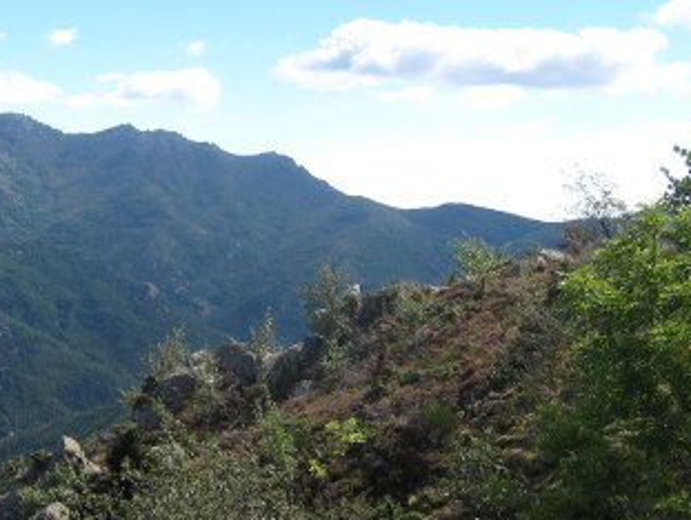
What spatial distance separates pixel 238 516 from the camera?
20123mm

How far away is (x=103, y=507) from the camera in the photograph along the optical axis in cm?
2392

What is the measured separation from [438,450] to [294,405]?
16804 mm

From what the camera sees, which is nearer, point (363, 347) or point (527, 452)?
point (527, 452)

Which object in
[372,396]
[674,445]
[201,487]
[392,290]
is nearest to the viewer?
[674,445]

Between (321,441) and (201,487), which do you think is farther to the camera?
(321,441)

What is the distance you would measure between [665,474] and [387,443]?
1991 centimetres

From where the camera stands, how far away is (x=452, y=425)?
32.4m

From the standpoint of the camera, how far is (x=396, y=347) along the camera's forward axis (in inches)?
1855

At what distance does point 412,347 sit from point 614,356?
32.7m

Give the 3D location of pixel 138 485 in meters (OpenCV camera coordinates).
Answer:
(-5.22, 5.69, 22.89)

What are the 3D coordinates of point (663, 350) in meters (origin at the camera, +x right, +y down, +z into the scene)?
(4.31, 1.23, 12.75)

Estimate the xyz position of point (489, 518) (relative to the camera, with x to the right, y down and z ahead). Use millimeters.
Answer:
(3771, 6818, 24456)

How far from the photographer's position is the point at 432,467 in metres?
30.3

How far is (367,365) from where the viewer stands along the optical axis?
47530 mm

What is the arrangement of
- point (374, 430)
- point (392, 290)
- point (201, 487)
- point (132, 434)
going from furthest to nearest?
point (392, 290) → point (132, 434) → point (374, 430) → point (201, 487)

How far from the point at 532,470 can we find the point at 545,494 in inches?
367

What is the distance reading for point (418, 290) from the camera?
2288 inches

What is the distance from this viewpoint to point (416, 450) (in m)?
31.8

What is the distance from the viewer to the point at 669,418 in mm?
13420

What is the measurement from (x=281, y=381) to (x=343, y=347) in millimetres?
4757

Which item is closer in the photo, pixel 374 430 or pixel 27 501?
pixel 374 430

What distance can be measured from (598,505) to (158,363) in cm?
5293
